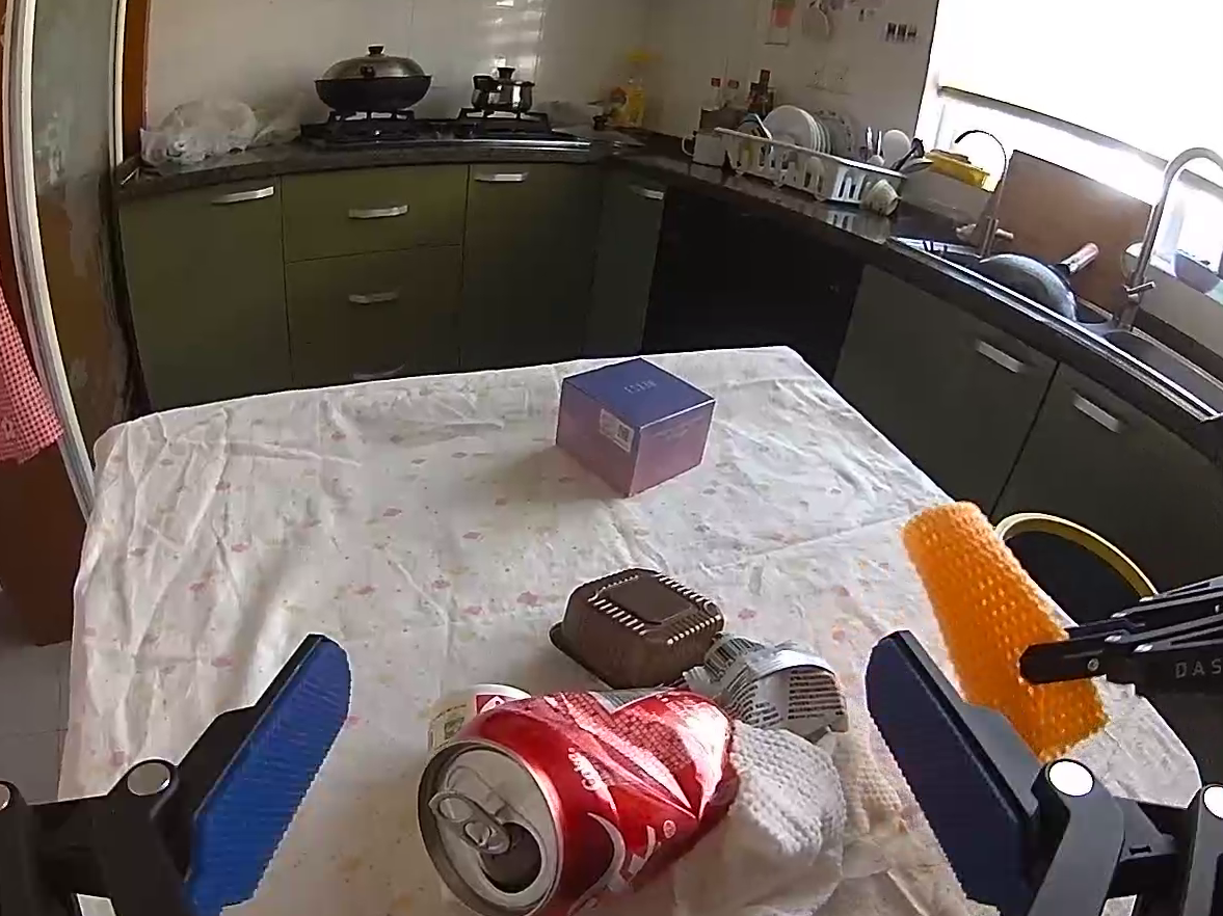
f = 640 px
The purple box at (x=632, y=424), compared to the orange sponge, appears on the left side in the image.
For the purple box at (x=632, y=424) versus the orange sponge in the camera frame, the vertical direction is up.
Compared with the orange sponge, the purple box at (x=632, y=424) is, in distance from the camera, farther.
